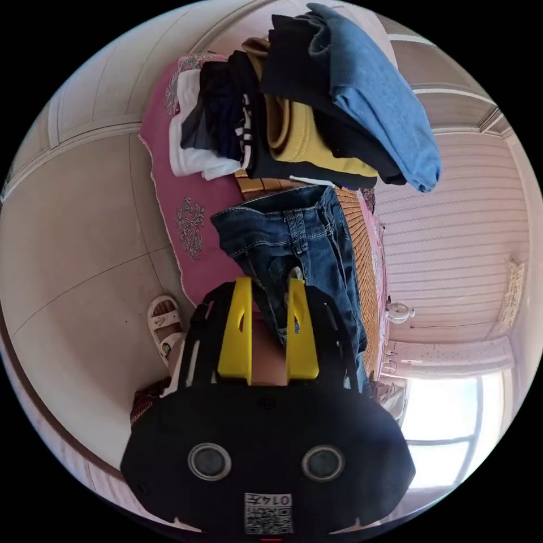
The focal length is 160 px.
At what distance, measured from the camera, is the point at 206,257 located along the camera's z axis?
0.291m

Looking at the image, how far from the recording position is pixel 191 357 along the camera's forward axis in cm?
6.4

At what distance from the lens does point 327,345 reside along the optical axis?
0.233 ft

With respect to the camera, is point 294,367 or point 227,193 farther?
point 227,193

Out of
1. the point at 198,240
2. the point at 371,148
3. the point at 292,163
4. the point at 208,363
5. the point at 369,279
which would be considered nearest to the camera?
the point at 208,363

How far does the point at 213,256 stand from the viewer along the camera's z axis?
10.60 inches

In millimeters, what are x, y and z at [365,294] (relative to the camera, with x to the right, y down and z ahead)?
(405, 82, 633)

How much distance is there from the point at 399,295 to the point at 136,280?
2612mm

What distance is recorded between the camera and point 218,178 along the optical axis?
195 mm

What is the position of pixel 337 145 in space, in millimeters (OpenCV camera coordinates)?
(62, -127, 116)

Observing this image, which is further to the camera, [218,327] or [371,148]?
[371,148]

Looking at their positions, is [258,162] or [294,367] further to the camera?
[258,162]

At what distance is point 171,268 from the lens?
1.831 feet

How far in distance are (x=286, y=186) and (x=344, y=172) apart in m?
0.100

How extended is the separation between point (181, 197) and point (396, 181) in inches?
15.76

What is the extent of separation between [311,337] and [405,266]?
7.467ft

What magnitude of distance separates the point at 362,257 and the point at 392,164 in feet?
1.784

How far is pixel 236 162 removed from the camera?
0.564 feet

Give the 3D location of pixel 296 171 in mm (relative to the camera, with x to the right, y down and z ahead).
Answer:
(29, -132, 175)

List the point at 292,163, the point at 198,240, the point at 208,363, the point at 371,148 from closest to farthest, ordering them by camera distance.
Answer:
the point at 208,363 → the point at 371,148 → the point at 292,163 → the point at 198,240

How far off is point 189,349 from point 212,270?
9.46 inches

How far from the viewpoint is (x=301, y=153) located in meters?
0.128

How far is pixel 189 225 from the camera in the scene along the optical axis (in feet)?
0.960
